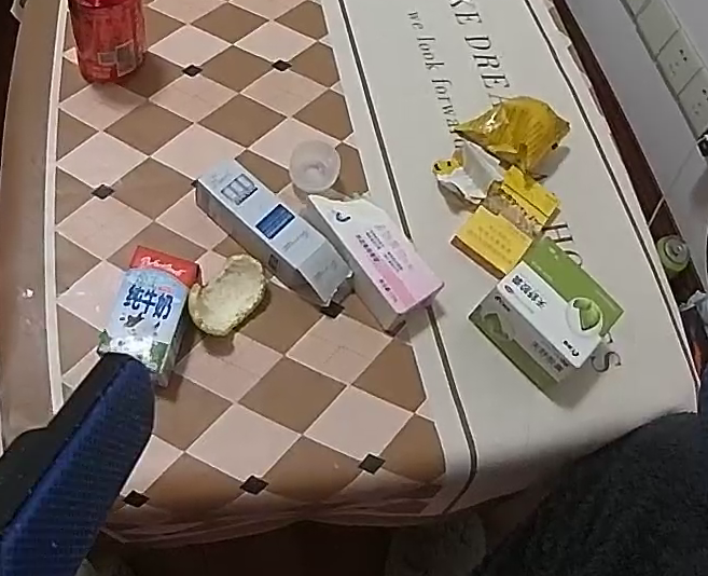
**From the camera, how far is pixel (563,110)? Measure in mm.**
629

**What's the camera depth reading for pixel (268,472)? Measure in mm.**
443

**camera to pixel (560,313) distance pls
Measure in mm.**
465

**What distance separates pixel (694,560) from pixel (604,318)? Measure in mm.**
194

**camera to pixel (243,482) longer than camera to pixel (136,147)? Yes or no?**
No.

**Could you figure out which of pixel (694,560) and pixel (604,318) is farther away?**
pixel (604,318)

